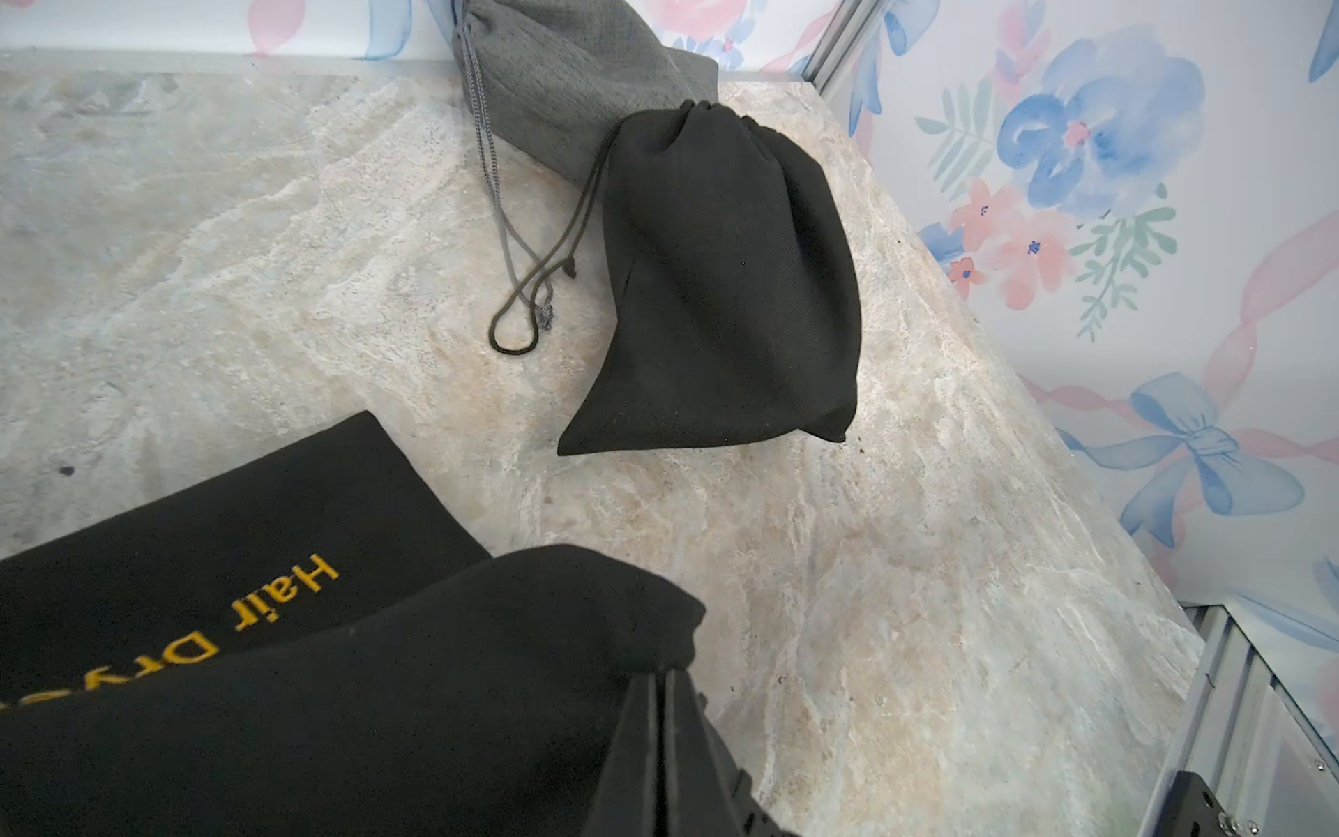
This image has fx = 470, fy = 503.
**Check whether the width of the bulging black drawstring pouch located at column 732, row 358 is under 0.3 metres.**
Yes

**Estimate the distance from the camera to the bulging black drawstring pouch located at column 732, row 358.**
0.251 metres.

